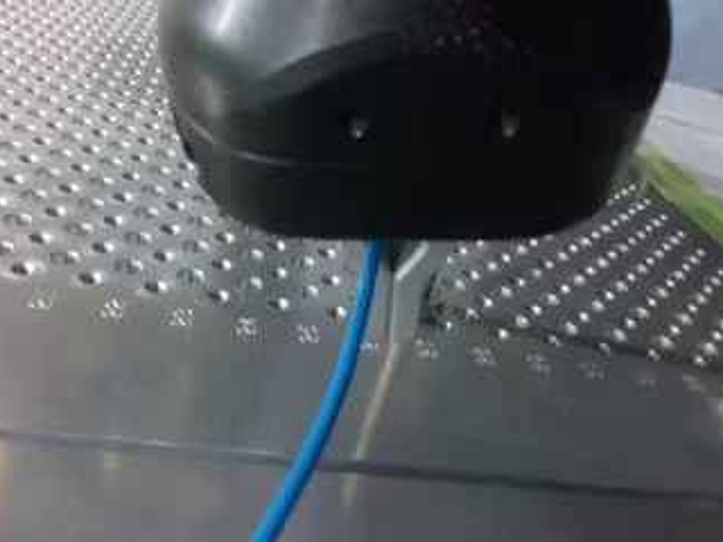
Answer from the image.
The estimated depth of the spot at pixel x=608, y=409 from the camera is 22.2 cm.
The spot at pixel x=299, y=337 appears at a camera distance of 21.5 cm.
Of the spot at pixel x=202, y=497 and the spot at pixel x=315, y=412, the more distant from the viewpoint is the spot at pixel x=315, y=412.
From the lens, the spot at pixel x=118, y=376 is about 18.0 cm away.
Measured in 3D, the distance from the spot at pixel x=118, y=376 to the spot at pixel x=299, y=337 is 5.7 cm.
